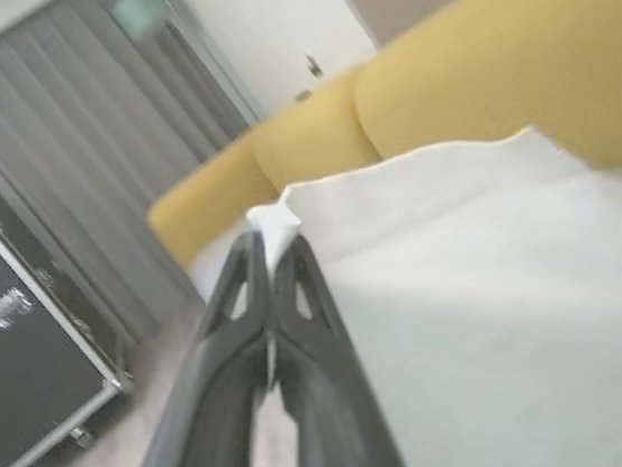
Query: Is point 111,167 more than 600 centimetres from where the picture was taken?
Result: No
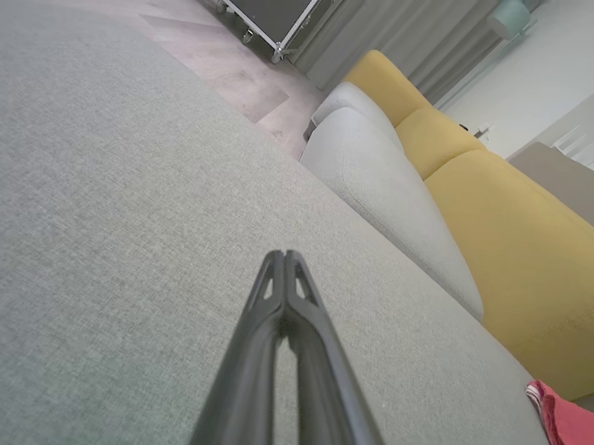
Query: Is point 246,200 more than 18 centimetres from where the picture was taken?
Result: Yes
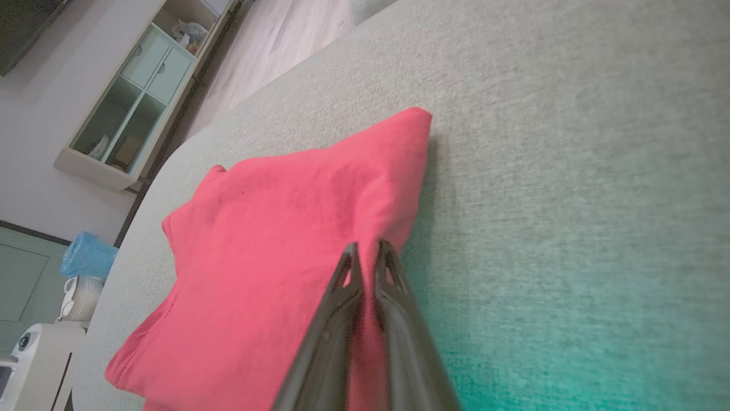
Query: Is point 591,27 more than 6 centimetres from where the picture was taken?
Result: Yes
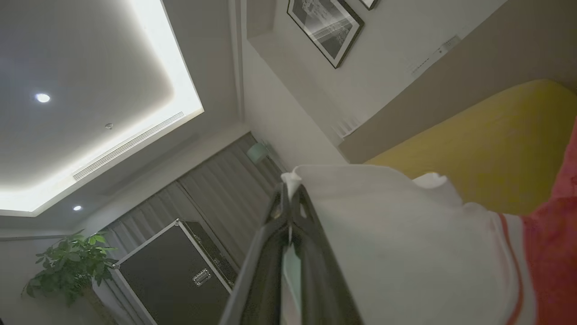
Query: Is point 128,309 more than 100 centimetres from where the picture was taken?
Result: Yes
